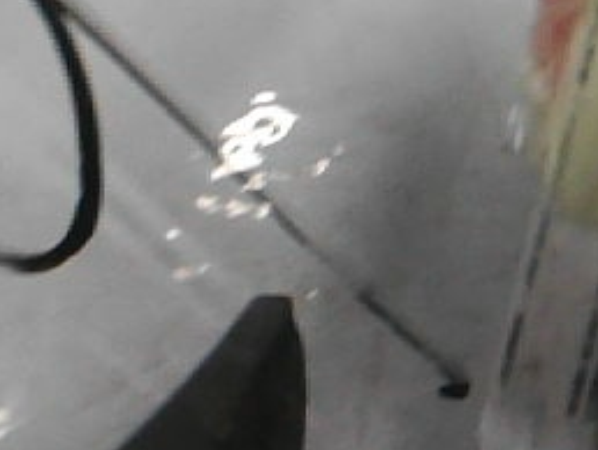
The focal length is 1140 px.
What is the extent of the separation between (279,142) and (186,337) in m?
0.041

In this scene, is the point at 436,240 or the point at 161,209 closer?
the point at 161,209

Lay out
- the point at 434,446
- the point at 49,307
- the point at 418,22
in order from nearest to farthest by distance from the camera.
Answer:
1. the point at 49,307
2. the point at 434,446
3. the point at 418,22

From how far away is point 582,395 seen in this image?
12.7cm

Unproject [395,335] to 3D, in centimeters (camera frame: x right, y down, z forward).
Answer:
(1.7, 2.0, 21.1)

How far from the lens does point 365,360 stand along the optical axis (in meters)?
0.206

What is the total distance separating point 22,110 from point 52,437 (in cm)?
5.0

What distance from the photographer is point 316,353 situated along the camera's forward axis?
202 mm

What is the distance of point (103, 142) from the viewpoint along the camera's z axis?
0.194 m

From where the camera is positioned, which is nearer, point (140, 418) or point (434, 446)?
point (140, 418)

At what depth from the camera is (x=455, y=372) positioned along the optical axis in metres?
0.215

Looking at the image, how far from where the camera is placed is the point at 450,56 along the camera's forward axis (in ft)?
0.797

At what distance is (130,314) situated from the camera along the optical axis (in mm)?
187

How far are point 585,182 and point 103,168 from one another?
0.094m

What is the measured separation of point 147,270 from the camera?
0.626 ft

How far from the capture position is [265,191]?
207 millimetres

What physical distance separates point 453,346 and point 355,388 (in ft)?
0.078

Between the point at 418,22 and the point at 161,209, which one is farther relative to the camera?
the point at 418,22

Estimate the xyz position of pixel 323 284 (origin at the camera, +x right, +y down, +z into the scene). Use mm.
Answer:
(4, 10, 207)

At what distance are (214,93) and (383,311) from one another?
0.050 m

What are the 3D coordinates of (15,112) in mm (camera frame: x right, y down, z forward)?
(-44, -18, 188)

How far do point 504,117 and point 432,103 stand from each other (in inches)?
0.77

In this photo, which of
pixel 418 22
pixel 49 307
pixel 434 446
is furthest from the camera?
pixel 418 22
